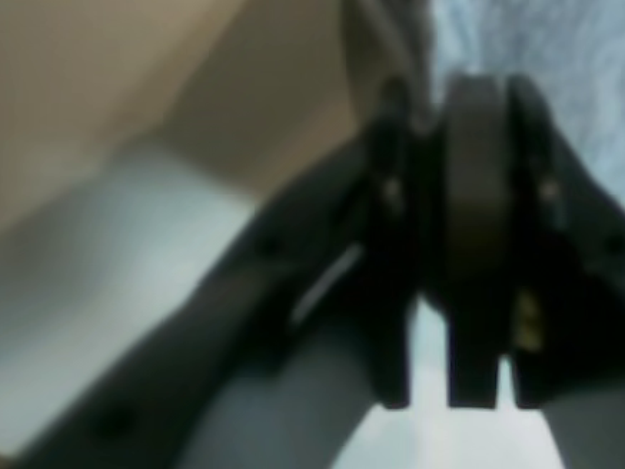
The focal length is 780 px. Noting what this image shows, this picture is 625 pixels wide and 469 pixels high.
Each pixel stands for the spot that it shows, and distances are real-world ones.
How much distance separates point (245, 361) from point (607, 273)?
1.44 inches

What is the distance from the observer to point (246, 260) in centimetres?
8.6

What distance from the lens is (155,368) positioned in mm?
73

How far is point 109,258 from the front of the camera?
16.4 centimetres

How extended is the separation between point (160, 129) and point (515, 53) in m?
0.073

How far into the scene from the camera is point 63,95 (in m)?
0.159

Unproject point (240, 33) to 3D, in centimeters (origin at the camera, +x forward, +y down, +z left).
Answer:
(15.9, -4.1, 1.4)

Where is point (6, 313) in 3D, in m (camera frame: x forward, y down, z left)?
(0.165, 0.015, 0.058)

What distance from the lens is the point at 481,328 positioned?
0.321 feet

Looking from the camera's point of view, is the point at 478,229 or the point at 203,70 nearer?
the point at 478,229

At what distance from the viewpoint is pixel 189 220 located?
0.163 m

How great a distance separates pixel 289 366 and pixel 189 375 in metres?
0.013

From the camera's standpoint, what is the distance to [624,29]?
0.152 metres

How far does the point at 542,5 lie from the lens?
0.152m

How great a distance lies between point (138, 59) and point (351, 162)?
0.247ft

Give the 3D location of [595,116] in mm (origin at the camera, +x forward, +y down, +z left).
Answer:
(156, -25, -60)

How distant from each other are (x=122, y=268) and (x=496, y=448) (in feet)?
0.303

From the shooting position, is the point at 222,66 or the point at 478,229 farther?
the point at 222,66

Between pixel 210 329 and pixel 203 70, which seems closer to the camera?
pixel 210 329

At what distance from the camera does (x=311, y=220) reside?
0.091m

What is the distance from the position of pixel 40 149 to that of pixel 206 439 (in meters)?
0.108
